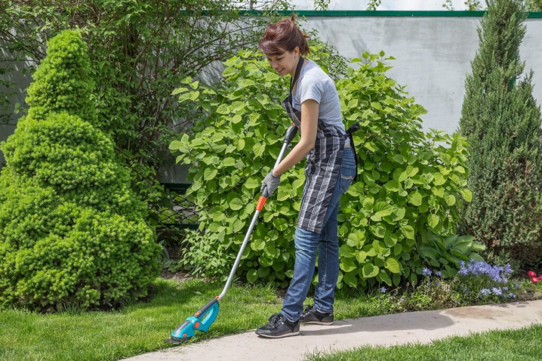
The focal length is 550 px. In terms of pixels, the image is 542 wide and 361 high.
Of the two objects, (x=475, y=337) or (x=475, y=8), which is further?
(x=475, y=8)

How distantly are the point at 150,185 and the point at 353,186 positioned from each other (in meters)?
1.96

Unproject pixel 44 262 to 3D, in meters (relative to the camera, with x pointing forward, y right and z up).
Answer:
(3.75, -1.54, -0.56)

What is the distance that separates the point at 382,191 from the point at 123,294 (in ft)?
6.91

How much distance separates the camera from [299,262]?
11.2 ft

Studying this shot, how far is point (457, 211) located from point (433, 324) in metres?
1.23

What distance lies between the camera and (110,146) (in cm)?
420

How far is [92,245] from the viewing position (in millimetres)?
3875

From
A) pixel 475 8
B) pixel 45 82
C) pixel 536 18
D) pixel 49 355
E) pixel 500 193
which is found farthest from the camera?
pixel 475 8

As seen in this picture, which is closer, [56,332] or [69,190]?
[56,332]

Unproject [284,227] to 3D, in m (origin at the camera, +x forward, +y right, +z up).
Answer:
(4.33, 0.11, -0.37)

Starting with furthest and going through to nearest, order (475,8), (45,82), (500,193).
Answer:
(475,8), (500,193), (45,82)

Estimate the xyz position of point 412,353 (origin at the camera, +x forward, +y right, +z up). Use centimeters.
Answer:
(311, 79, -97)

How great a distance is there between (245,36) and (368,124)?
2.18 m

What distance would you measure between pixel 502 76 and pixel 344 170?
2.67 meters

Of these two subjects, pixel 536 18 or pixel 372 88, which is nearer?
pixel 372 88

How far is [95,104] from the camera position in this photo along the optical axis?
15.7ft

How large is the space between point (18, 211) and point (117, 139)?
1.52m

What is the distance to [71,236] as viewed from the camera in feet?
12.6

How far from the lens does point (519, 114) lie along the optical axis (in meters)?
5.25

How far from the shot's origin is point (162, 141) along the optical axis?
543 centimetres

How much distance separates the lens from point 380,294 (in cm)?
434

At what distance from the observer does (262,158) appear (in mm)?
4527
